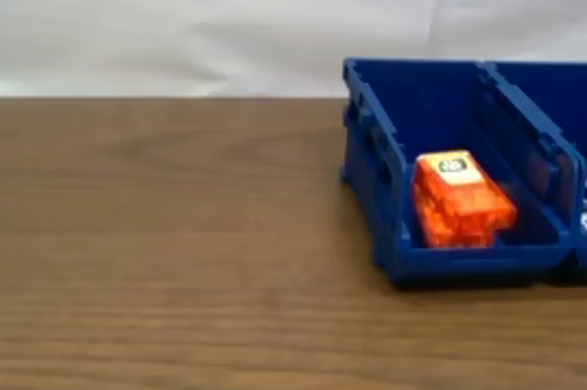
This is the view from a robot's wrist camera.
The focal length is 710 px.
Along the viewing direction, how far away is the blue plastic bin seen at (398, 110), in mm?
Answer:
496
